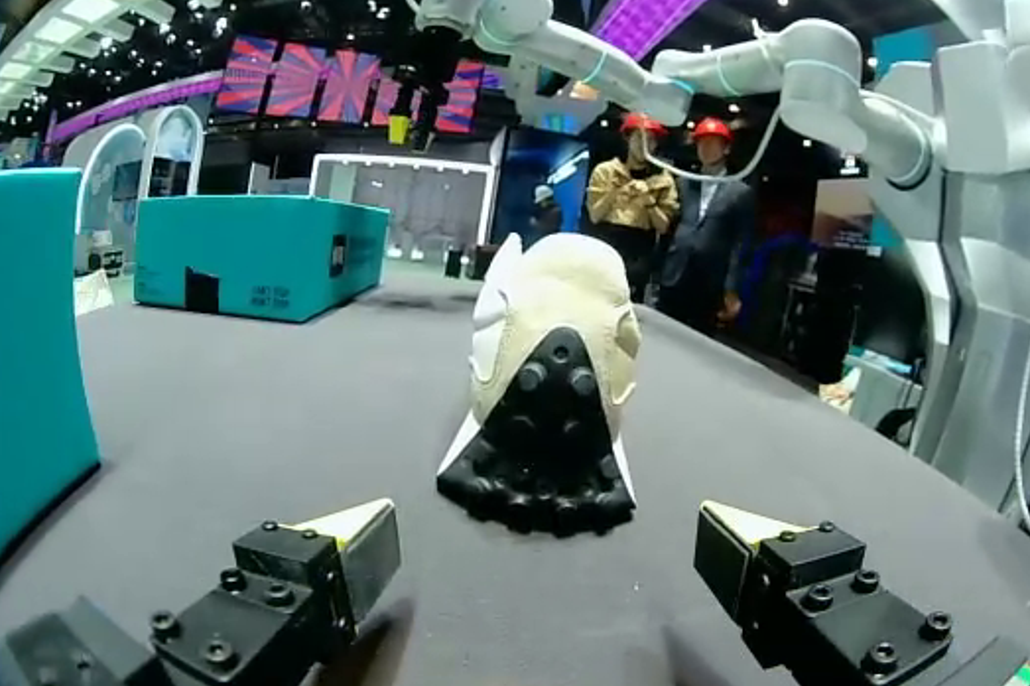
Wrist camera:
Input: Before I go further, how long is the shoe at (x=534, y=460) (mm)?
Output: 120 millimetres
Input: How wide is the shoe at (x=534, y=460) where the fingers would close on it (mm)?
Output: 69 millimetres
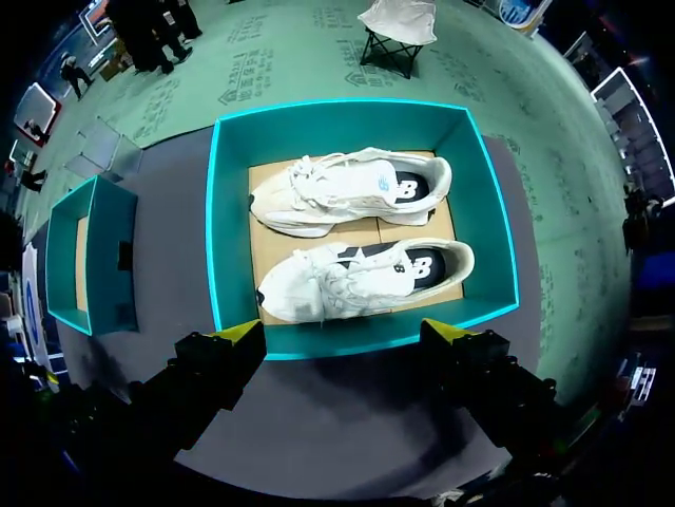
Input: Before I go further, how long is the white tongue at (x=373, y=176) (mm)?
Output: 93 millimetres
